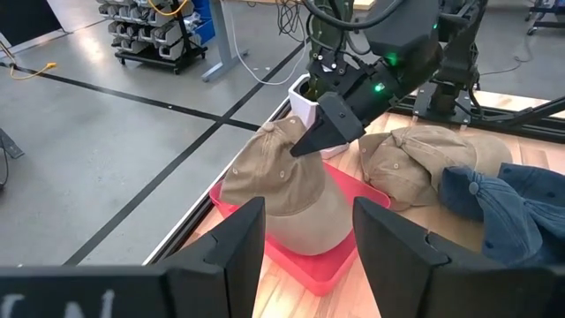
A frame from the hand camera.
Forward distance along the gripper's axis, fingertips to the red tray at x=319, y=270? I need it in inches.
10 inches.
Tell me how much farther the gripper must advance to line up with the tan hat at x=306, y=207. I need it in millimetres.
264 millimetres.
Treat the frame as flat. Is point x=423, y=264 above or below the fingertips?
Below.
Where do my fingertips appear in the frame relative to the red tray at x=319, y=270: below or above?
Above.
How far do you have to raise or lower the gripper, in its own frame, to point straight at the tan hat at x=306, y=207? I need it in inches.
Down by 6 inches.
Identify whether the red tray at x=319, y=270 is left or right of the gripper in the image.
Right.
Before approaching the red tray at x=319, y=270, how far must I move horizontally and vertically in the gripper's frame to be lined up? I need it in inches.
Right by 2 inches and down by 10 inches.
